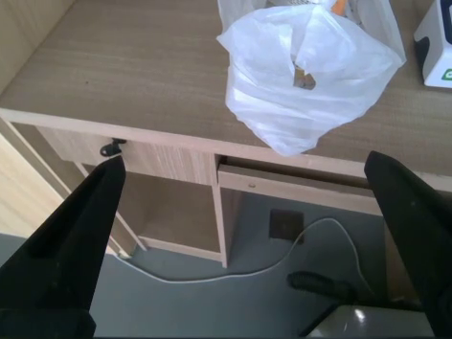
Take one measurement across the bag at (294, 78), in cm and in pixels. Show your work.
Actual size: about 16.1 cm
Edge pixels: (228, 78), (391, 78)
Apparent size = 391 - 228 = 163 px
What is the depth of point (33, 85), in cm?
44.8
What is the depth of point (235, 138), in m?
0.39
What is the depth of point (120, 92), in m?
0.43
